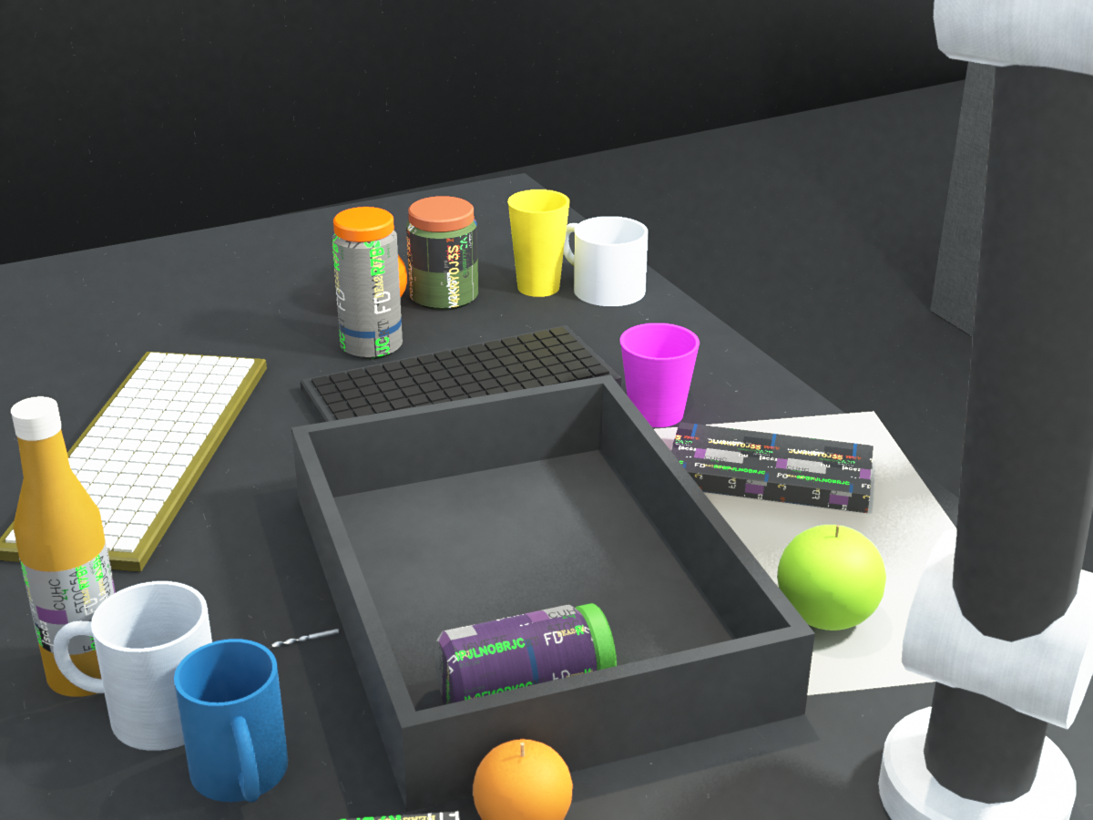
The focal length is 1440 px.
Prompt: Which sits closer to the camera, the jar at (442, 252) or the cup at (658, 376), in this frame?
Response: The cup.

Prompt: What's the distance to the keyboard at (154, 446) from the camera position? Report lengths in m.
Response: 1.3 m.

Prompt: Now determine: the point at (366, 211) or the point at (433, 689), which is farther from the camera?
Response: The point at (366, 211).

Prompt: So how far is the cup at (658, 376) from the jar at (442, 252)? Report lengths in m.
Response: 0.3 m.

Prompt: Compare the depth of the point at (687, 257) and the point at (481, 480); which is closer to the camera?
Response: The point at (481, 480).

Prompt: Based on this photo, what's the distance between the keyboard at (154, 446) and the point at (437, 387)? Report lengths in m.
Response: 0.3 m.

